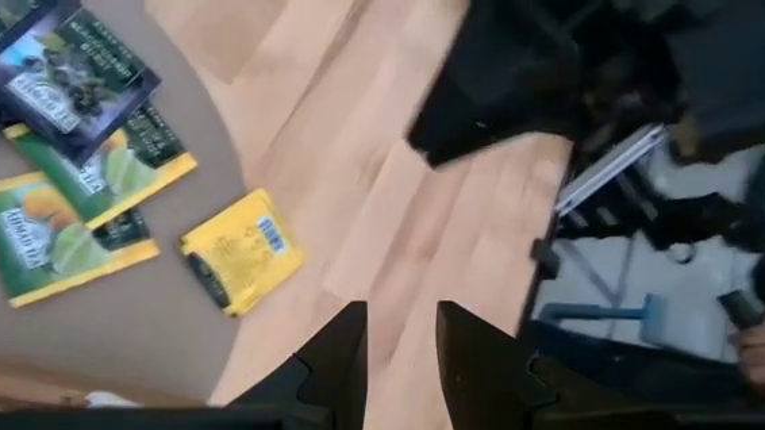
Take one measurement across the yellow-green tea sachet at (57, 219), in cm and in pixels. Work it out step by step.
Actual span ≈ 6.3 cm
Edges: (40, 173), (81, 283)
Span in pixels = √((81 − 40)² + (283 − 173)²) = 117 px
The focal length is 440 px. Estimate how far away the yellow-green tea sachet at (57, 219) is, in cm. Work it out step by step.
Depth = focal length × actual span ÷ span in pixels = 440 × 6.3 ÷ 117 = 23.7 cm
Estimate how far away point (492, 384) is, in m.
0.070
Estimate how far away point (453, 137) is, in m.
0.209
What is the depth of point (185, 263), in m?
0.282
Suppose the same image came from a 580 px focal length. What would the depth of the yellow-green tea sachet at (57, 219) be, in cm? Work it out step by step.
Depth = focal length × actual span ÷ span in pixels = 580 × 6.3 ÷ 117 = 31.2 cm
